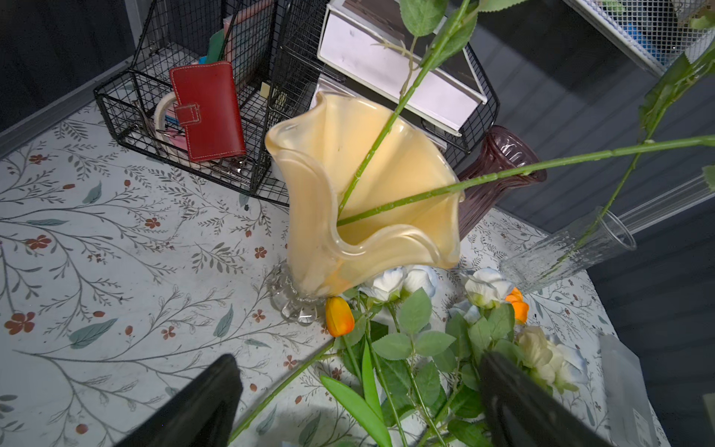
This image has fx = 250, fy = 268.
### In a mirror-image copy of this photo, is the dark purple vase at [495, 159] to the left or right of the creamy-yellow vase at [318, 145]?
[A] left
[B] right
[A] left

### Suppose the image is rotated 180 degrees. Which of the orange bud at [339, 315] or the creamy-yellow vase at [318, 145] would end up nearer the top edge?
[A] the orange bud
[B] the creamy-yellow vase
[A] the orange bud

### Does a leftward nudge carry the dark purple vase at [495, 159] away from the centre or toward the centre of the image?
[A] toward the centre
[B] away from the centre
[A] toward the centre

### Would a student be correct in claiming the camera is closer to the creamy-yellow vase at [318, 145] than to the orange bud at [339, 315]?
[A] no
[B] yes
[B] yes

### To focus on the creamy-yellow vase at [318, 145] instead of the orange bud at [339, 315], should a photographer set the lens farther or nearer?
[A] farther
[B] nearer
[B] nearer

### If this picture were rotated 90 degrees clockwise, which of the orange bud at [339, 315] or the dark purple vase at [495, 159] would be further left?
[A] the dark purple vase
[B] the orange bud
[B] the orange bud

